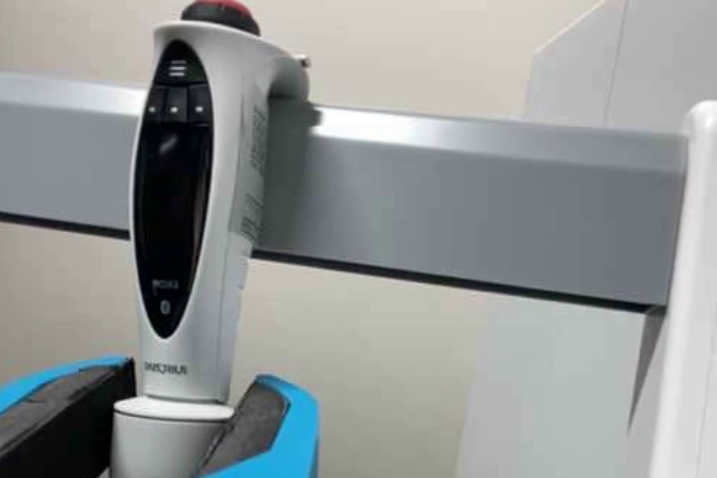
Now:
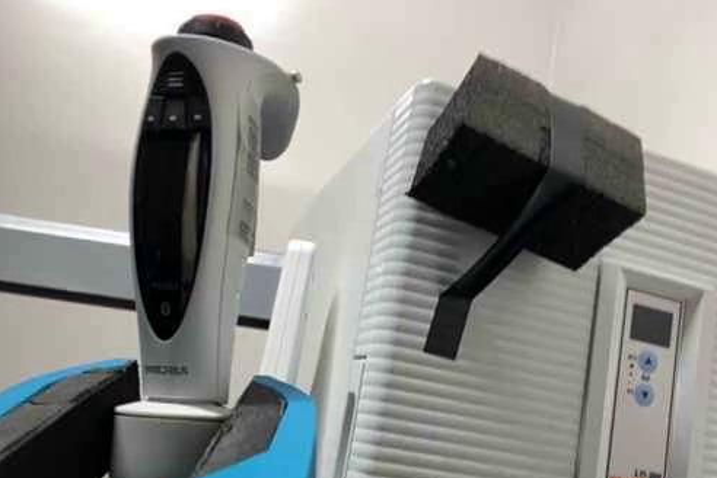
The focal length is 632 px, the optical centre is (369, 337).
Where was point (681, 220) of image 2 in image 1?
out of view
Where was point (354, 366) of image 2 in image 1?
out of view
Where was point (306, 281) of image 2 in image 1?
out of view
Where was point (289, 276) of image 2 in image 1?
[715, 195]
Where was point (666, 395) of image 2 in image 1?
out of view
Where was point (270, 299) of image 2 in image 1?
[667, 254]
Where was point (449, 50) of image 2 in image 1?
out of view
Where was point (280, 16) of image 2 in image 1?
out of view
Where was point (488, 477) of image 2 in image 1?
out of view
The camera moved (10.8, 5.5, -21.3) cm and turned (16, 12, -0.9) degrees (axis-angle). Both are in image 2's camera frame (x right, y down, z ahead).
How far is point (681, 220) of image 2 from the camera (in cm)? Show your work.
Same point in image 1: out of view, so can't triangulate
Estimated depth ≈ 39.3 cm
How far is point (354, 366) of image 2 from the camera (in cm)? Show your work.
Same point in image 1: out of view, so can't triangulate
Estimated depth ≈ 35.5 cm
